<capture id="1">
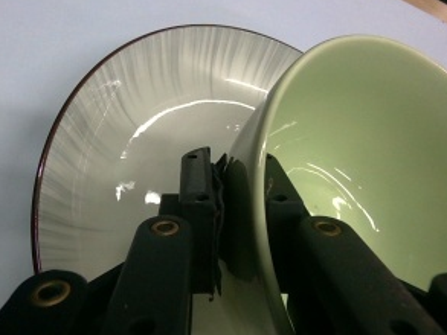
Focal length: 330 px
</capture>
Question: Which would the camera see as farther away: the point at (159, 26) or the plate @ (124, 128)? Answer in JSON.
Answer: {"result": "point at (159, 26)"}

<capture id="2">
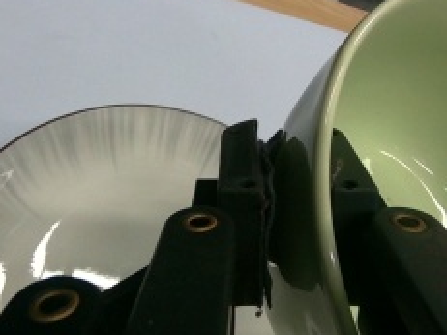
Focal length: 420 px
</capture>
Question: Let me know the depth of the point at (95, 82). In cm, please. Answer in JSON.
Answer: {"result_cm": 25.9}

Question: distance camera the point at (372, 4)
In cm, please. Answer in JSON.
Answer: {"result_cm": 202.3}

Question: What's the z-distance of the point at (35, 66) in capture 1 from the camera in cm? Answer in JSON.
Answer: {"result_cm": 13.7}

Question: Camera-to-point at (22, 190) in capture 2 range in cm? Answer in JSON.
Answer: {"result_cm": 18.7}

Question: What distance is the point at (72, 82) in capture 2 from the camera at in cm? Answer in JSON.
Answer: {"result_cm": 25.3}

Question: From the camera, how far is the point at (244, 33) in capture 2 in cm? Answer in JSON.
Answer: {"result_cm": 35.1}

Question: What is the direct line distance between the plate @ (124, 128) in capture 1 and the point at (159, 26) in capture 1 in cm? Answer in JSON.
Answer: {"result_cm": 8.0}

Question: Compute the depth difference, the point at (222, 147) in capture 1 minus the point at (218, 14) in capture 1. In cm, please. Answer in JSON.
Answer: {"result_cm": -4.8}

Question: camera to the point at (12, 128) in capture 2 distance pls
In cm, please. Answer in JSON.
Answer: {"result_cm": 22.2}

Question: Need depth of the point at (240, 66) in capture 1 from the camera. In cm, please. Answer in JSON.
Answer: {"result_cm": 16.8}

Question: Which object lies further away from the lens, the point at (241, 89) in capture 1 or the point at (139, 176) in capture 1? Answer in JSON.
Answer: {"result": "point at (241, 89) in capture 1"}

